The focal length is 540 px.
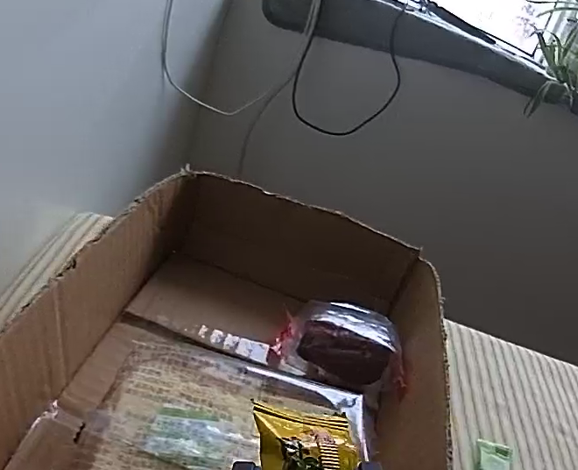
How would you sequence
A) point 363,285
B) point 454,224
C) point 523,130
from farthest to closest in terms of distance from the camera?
point 454,224, point 523,130, point 363,285

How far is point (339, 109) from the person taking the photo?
0.72 metres

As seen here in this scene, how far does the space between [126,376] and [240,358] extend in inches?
3.65

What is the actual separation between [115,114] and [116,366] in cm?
23.4

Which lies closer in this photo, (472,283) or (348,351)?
(348,351)

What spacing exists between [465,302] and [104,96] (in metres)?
0.65

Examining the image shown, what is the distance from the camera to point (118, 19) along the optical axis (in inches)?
13.82

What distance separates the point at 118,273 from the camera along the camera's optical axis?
27.6 cm

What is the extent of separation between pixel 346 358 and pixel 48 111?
0.22 metres

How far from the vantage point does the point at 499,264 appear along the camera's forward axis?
79.1 cm

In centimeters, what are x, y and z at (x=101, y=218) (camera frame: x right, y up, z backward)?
(-14.2, 1.6, -39.5)

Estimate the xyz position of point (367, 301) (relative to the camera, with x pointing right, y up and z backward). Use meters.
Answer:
(0.051, -0.043, -0.350)

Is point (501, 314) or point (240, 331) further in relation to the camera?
point (501, 314)

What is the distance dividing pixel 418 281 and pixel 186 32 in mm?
371

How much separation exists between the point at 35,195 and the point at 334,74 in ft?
1.59

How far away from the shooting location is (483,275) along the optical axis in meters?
0.80

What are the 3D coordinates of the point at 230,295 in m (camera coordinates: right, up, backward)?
(-0.036, -0.038, -0.335)

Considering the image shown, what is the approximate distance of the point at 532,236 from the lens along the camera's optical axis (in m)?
0.77

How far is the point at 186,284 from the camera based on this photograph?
0.33m

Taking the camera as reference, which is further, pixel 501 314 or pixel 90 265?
pixel 501 314

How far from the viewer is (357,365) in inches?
10.86

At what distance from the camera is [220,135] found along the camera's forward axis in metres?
0.75

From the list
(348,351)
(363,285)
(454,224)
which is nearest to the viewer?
(348,351)
